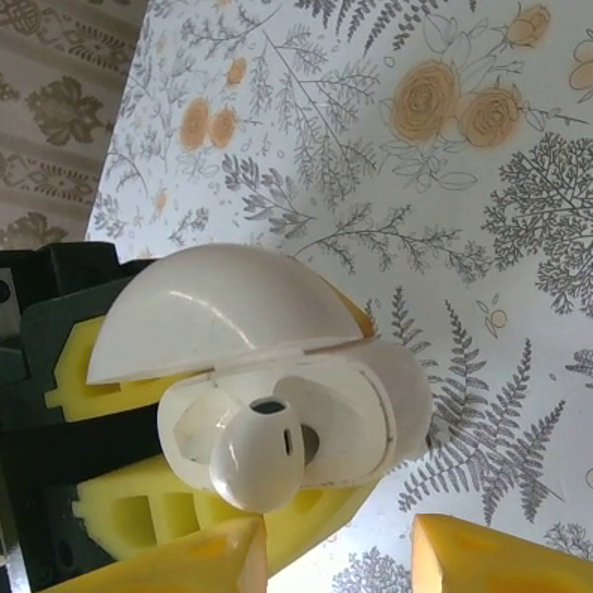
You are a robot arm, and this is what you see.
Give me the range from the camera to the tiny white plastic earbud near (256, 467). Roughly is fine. about 0.08m
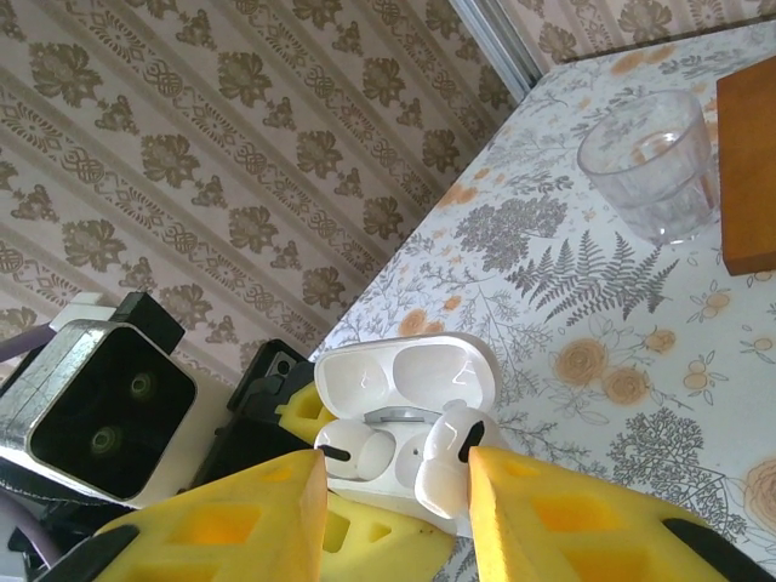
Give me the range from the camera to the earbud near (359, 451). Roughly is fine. about 0.12m
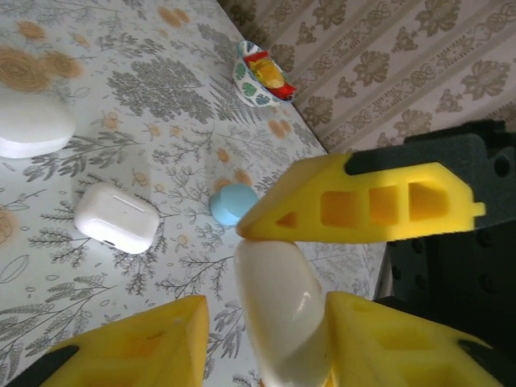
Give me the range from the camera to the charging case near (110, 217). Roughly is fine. about 0.22m
